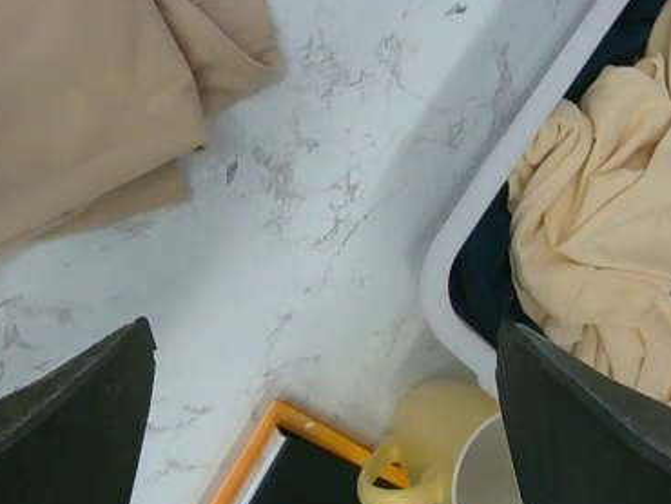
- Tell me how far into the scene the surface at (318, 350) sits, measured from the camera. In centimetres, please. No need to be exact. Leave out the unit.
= 43
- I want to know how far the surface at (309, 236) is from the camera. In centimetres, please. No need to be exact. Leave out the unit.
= 42
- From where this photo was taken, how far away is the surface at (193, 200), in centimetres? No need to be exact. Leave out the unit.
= 40
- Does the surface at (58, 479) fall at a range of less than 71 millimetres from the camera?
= No.
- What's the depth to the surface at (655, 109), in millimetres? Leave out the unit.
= 403
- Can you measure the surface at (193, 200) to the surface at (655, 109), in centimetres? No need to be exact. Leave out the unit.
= 27
